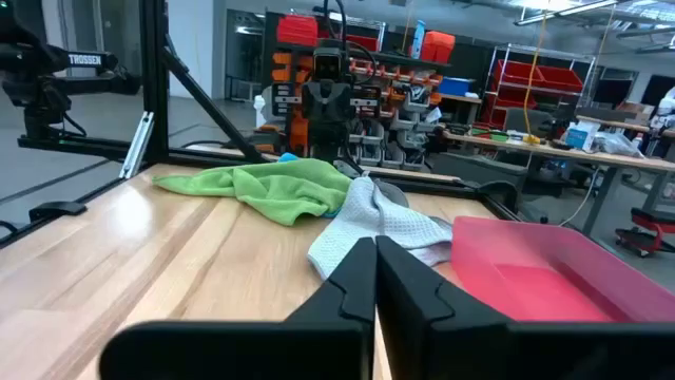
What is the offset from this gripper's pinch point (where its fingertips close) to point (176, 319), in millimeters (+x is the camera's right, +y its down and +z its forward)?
(-164, 102, 214)

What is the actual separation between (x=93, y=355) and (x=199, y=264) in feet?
0.473

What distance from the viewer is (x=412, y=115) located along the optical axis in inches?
91.94

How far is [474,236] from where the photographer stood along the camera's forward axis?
1.596 ft

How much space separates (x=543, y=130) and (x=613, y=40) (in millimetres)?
3076

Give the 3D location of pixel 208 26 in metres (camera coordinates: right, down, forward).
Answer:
(-1.878, -2.375, 4.901)

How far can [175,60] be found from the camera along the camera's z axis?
2.183 feet

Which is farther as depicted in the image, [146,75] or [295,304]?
[146,75]

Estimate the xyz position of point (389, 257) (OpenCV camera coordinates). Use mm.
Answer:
(13, 17, 89)

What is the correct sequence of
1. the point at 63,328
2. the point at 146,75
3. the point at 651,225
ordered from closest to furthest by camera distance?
the point at 63,328 < the point at 146,75 < the point at 651,225

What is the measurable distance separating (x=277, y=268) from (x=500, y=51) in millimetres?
4994

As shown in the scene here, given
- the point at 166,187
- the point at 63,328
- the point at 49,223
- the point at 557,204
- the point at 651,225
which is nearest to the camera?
the point at 63,328

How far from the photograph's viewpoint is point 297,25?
244.0cm

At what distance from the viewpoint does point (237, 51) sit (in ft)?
16.526

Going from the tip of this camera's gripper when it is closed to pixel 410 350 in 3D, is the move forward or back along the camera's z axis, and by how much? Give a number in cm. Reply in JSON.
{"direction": "back", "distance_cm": 4.0}

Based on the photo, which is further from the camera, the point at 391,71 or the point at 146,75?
the point at 391,71

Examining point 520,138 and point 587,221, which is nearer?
point 520,138

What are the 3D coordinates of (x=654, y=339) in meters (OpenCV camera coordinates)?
(0.032, 0.015, 0.035)

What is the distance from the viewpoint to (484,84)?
4602mm

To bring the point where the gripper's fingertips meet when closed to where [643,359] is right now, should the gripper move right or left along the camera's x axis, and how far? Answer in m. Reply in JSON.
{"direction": "right", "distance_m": 0.021}

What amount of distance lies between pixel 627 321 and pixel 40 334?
1.948ft

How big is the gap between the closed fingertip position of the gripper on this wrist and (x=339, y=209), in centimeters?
47.8

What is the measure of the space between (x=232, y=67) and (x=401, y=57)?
3.611 meters

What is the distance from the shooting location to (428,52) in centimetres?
227.6

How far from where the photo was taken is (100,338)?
0.293 meters

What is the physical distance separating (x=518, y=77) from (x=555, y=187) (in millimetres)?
2078

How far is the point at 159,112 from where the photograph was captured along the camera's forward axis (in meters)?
0.694
